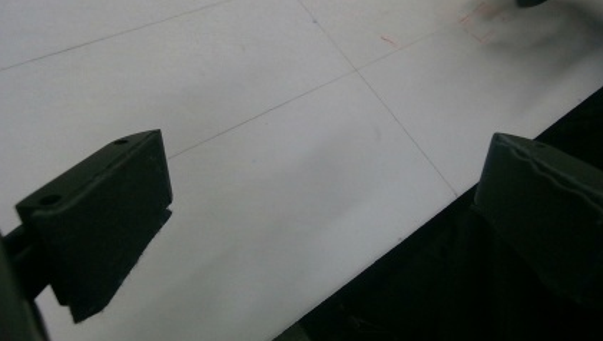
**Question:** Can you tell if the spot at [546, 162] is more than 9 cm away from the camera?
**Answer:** No

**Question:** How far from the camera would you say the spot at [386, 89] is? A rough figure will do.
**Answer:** 21 cm.

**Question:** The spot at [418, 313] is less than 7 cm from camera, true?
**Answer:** No

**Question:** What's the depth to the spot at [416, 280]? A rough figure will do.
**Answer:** Close to 17 cm.

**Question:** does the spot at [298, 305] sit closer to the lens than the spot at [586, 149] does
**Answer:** Yes

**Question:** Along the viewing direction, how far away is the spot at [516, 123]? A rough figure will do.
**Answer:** That's 22 cm.

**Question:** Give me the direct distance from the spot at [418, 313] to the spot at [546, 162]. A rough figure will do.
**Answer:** Estimated: 12 cm.

